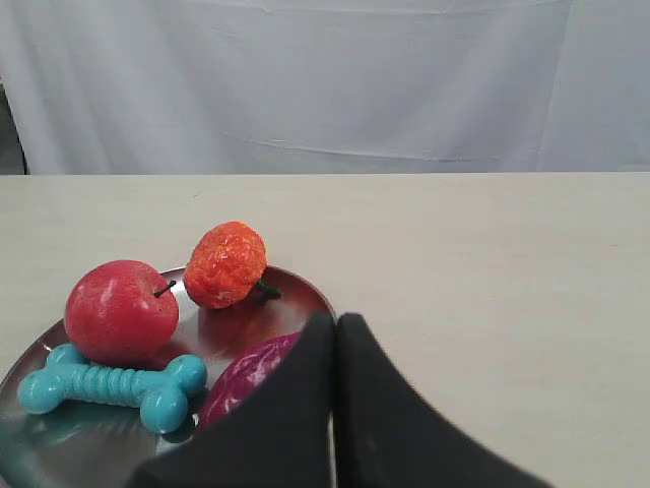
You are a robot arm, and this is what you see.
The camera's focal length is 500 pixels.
The creased white cloth at <325, 82> vs the plate at <229, 327>, which is nearer the lens?
plate
The spot at pixel <324, 373> vs the bumpy orange ball at <225, 264>, which is nearer the lens?
spot at pixel <324, 373>
The spot at pixel <634, 141> vs the red apple at <120, 310>, which is nearer the lens?
red apple at <120, 310>
